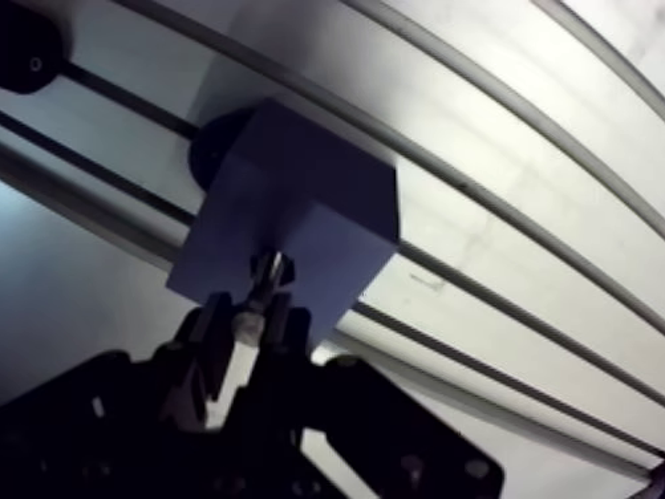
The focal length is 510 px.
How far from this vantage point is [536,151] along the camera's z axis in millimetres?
238

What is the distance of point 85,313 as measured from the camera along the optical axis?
1.036 feet

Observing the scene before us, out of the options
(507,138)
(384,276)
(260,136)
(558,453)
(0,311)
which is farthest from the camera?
(558,453)

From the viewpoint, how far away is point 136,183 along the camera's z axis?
0.269 m

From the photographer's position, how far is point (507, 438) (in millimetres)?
348

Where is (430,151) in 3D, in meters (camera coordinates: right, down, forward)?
(0.049, -0.049, 0.251)

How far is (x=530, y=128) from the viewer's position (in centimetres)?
23.2

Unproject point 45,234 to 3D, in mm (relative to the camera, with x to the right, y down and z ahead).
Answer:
(-178, -10, 281)

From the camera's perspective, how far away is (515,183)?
25.0 centimetres

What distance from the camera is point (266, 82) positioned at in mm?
233

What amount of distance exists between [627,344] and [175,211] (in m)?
0.306

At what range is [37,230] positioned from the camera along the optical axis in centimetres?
28.0

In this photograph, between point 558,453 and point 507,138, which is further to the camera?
point 558,453

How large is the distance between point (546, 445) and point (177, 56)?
37.0 cm

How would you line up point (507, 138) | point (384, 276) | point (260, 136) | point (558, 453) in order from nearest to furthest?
point (260, 136)
point (507, 138)
point (384, 276)
point (558, 453)

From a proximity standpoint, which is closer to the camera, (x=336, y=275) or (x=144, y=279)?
(x=336, y=275)

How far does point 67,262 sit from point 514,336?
0.289 metres

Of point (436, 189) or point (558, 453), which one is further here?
point (558, 453)

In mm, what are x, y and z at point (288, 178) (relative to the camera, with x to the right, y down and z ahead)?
(-16, -27, 189)

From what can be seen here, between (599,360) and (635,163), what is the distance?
157 mm

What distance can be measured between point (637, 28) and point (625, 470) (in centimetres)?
38.3

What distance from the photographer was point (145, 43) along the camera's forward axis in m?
0.224

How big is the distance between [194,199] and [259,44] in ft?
0.310
